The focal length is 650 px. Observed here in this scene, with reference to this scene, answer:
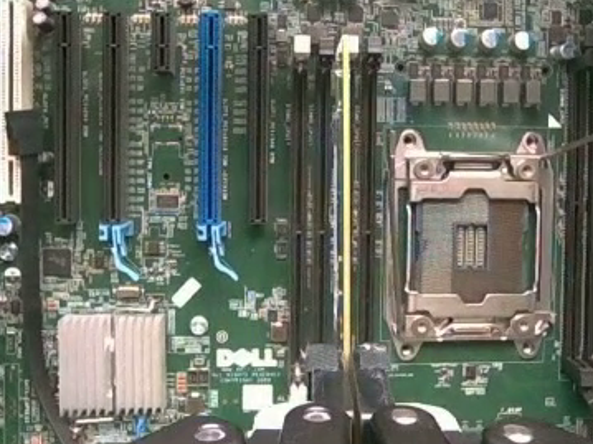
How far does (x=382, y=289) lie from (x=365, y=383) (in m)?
0.16

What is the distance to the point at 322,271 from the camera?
29.0 cm

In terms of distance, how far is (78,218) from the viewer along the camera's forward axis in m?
0.28

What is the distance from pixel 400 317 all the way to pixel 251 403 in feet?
0.25

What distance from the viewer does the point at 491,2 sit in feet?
0.93

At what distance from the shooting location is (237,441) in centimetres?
10.0

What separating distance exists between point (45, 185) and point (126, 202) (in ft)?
0.12

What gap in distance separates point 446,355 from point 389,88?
124mm

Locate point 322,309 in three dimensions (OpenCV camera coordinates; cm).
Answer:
(1.2, 3.8, 29.2)

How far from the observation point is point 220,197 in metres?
0.29

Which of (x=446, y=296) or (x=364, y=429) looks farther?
(x=446, y=296)

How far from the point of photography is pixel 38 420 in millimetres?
296

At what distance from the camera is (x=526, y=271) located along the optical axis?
0.969 feet

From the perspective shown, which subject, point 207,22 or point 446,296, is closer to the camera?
point 207,22

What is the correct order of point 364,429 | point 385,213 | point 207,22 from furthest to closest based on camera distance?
1. point 385,213
2. point 207,22
3. point 364,429

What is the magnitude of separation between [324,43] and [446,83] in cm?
5.8

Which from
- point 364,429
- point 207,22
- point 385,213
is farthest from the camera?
point 385,213

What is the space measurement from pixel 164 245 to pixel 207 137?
0.05m

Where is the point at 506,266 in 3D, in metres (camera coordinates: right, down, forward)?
(0.095, 0.020, 0.294)

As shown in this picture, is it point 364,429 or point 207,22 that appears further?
point 207,22

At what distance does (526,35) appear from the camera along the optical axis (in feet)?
0.92

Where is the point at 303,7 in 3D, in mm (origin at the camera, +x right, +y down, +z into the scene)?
(3, -95, 280)

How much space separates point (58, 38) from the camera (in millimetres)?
269
